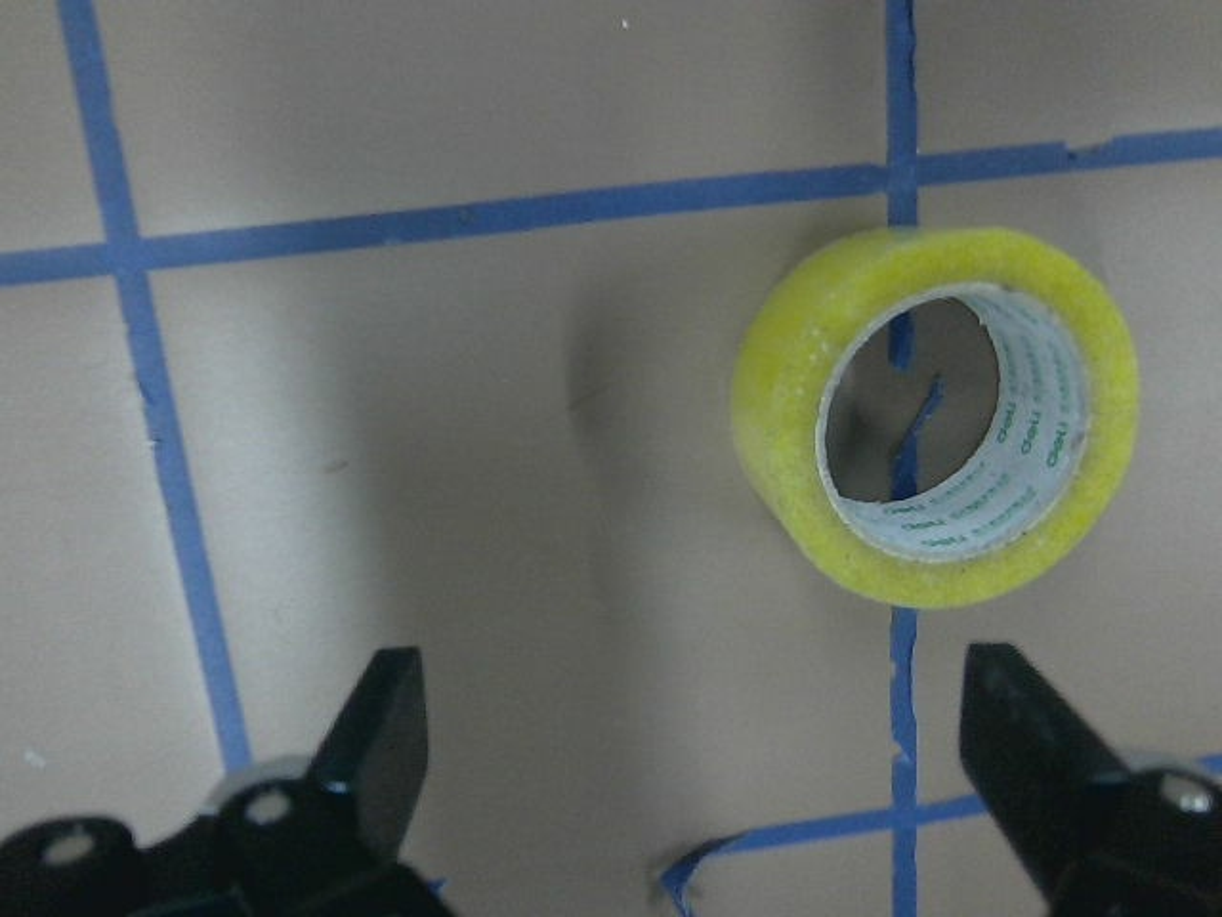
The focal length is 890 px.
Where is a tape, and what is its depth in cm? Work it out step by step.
Position in the image: (978, 535)
Opposite edges: (734, 419), (1137, 419)
Size in pixels = 1137 − 734 = 403 px
Actual size ≈ 11.6 cm
Depth = focal length × actual size ÷ size in pixels = 890 × 11.6 ÷ 403 = 25.6 cm
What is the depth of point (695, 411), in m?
0.294
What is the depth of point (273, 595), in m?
0.295
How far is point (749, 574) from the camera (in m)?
0.310
